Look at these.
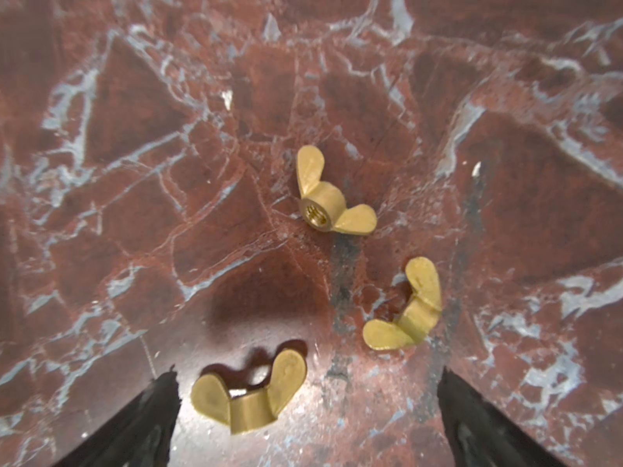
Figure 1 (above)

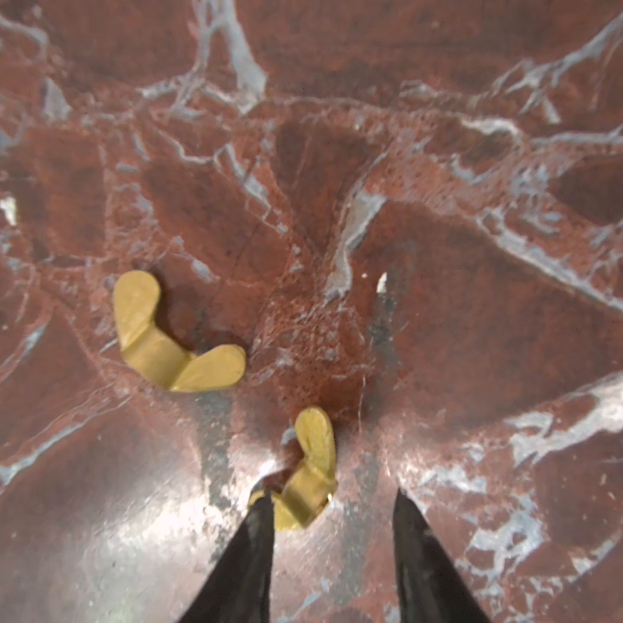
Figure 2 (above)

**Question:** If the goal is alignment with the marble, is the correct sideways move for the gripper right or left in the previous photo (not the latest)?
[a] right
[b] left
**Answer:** b

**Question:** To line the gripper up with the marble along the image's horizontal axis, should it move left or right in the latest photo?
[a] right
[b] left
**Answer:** a

